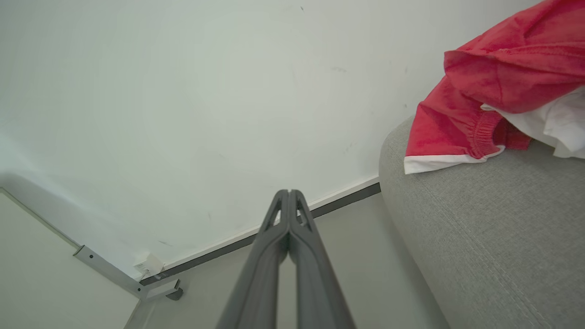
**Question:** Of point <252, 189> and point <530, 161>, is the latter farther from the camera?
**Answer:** no

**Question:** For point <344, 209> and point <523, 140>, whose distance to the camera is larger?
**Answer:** point <344, 209>

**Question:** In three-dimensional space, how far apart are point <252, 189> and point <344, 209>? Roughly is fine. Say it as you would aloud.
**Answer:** thirteen inches

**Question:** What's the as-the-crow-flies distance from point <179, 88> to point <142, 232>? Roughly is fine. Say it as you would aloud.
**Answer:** twenty-five inches

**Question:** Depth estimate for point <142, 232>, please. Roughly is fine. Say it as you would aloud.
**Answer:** thirty-six inches

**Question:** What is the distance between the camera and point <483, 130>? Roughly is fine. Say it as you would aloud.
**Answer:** eight inches

